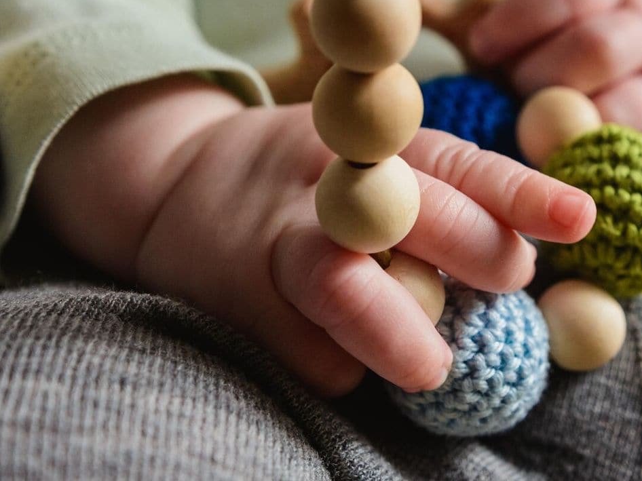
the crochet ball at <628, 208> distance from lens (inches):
10
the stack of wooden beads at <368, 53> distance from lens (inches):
8
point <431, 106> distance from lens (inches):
11
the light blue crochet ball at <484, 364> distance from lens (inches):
9
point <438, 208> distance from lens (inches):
9
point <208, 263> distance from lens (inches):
10
